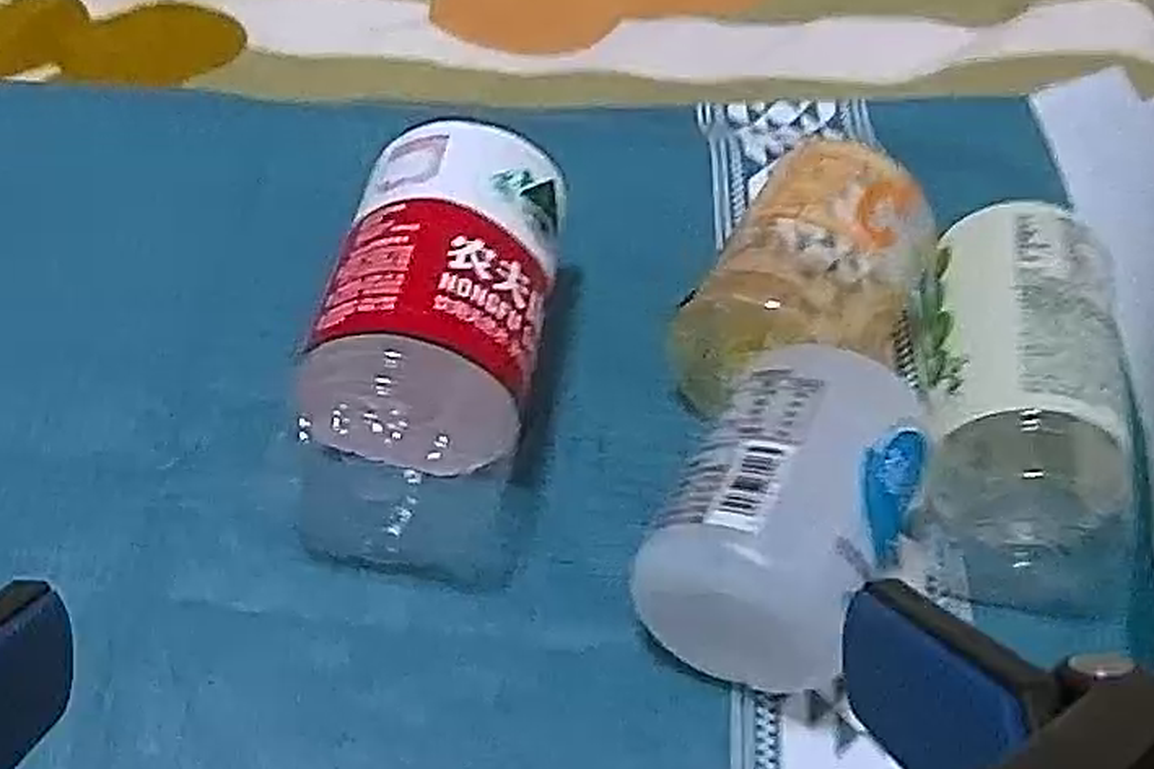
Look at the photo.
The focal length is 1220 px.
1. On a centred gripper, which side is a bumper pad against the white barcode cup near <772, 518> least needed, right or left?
left
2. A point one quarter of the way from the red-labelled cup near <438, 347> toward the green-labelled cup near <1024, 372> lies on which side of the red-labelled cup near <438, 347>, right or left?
right
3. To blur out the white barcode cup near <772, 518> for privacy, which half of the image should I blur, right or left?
right
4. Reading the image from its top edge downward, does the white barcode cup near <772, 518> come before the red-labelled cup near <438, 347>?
no
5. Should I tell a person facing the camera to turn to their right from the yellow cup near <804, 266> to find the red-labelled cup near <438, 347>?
yes
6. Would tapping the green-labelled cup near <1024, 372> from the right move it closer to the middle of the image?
yes
